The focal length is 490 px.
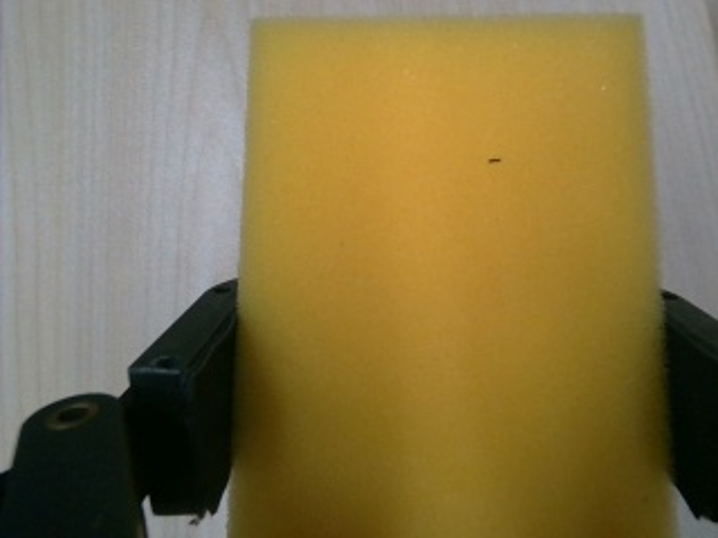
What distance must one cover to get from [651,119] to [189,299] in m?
0.143

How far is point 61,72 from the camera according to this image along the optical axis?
16.0 cm

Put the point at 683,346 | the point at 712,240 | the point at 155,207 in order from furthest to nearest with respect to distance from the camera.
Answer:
1. the point at 155,207
2. the point at 712,240
3. the point at 683,346

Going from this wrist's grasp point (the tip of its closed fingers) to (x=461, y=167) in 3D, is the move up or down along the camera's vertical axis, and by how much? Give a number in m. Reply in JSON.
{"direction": "up", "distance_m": 0.023}

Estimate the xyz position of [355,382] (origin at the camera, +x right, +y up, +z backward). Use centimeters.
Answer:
(0.0, -1.6, -6.8)

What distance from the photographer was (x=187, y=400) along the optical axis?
62 millimetres

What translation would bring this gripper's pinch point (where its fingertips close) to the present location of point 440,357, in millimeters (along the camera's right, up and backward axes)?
(-4, -4, 45)

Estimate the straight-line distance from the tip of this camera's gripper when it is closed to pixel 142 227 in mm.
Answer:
91

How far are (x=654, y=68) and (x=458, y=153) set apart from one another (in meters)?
0.107

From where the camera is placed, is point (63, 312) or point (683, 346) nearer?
point (683, 346)

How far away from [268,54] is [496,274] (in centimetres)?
4.9

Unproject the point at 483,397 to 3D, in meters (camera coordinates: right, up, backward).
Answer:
(0.017, -0.018, -0.066)

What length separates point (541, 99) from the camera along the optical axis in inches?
2.75

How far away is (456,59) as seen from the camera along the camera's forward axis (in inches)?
2.82

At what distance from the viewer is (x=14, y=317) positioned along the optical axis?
149 mm

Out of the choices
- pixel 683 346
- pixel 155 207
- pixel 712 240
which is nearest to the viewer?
pixel 683 346

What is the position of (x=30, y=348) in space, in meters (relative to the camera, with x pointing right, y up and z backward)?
(-0.096, -0.023, -0.147)

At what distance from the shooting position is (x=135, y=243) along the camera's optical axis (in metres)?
0.149

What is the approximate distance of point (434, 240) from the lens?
6.9cm

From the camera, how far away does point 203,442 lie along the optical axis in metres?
0.066

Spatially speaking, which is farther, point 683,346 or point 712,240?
point 712,240

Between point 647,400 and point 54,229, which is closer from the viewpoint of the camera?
point 647,400

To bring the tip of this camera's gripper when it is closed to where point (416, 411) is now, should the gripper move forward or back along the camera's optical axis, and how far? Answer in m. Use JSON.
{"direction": "back", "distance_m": 0.045}

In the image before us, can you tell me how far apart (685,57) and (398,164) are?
121 mm

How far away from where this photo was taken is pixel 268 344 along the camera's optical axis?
0.071 meters

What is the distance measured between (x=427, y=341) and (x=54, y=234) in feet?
0.438

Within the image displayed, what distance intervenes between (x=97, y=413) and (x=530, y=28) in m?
0.080
